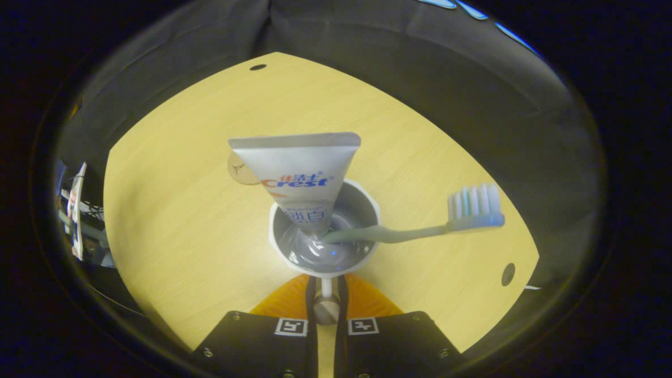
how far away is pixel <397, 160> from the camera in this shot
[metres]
0.297m
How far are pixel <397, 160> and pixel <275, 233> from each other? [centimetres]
25.2cm
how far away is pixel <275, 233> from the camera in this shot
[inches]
4.5in
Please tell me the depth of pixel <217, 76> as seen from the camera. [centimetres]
41.7cm
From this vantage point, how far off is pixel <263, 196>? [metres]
0.236m
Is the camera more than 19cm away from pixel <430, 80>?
Yes
